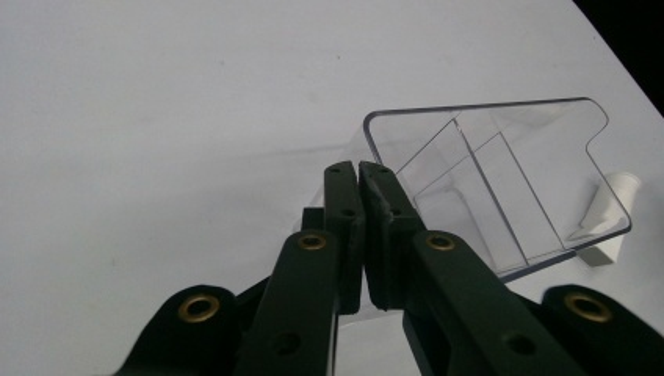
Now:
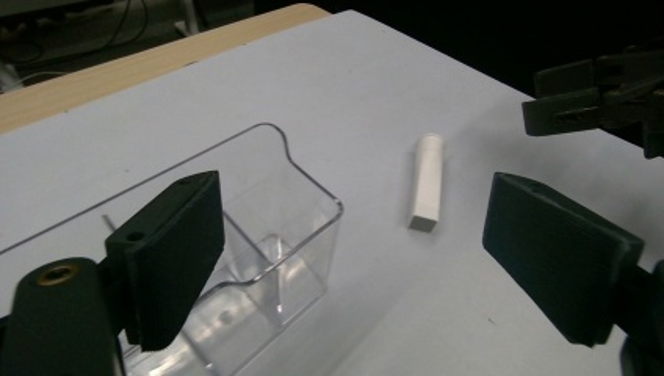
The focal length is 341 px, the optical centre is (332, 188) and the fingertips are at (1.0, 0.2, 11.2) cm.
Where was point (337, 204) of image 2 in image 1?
[629, 220]
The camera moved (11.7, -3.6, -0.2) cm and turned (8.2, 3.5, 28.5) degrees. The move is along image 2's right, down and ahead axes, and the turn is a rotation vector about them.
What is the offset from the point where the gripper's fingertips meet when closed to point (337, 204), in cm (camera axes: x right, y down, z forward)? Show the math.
Match in image 1: (629, 220)
Lens distortion: small
With the camera's turn undone = (629, 220) rotated by (-8.2, -3.5, -28.5) degrees = (585, 131)
Parallax in x = 585 − 337 = 248 px
Pixels from centre = 585 − 332 = 253 px
Depth = (focal length × move right − pixels from centre × move ahead) ÷ parallax = (341 × 11.7 − 253 × (-0.2)) ÷ 248 = (3989.7 − (-50.6)) ÷ 248 = 4040.3 ÷ 248 = 16.3 cm
Right of the camera = (x − centre x) × depth ÷ focal length = (337 − 332) × 16.3 ÷ 341 = 0.2 cm
Down from the camera = (y − centre y) × depth ÷ focal length = (204 − 188) × 16.3 ÷ 341 = 0.8 cm
Offset = (right, down, depth) − fingertips = (0.2, 0.8, 16.3) − (1.0, 0.2, 11.2) = (-0.8, 0.6, 5.1) cm
Would closing now pinch that exact spot? no
